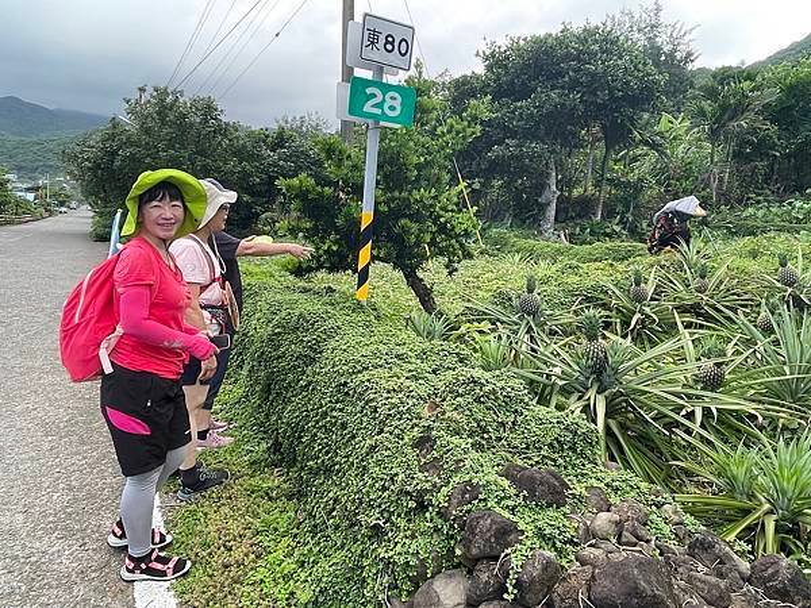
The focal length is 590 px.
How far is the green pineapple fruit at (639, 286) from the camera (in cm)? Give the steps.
Endpoints: (635, 269), (641, 304)
Physical size: about 32.5 cm
Size in pixels = sqrt((641 - 635)^2 + (304 - 269)^2) = 36 px
Depth = focal length * physical size / size in pixels = 590 * 32.5 / 36 = 532.6 cm
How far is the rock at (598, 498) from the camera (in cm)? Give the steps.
Endpoints: (597, 487), (597, 512)
Physical size: about 9.3 cm
Size in pixels = 512 - 487 = 25 px
Depth = focal length * physical size / size in pixels = 590 * 9.3 / 25 = 219.5 cm
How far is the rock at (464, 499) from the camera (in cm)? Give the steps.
Endpoints: (445, 512), (479, 487)
Physical size: about 14.1 cm
Size in pixels = sqrt((479 - 445)^2 + (512 - 487)^2) = 42 px
Depth = focal length * physical size / size in pixels = 590 * 14.1 / 42 = 198.1 cm
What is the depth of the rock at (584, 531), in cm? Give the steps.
Endpoints: (580, 520), (587, 543)
Physical size: about 8.0 cm
Size in pixels = sqrt((587 - 580)^2 + (543 - 520)^2) = 24 px
Depth = focal length * physical size / size in pixels = 590 * 8.0 / 24 = 196.7 cm
